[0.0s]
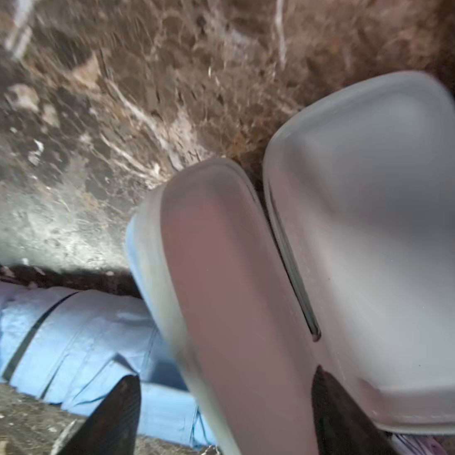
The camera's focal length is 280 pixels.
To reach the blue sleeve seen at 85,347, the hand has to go left.
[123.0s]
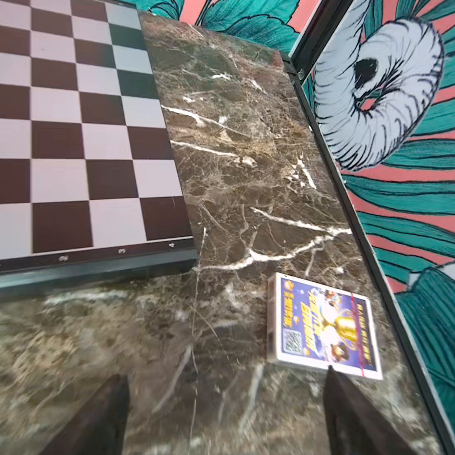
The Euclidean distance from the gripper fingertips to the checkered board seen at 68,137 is 7 inches.
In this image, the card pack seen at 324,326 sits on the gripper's right.
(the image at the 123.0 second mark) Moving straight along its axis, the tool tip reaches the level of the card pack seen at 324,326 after 4 inches.
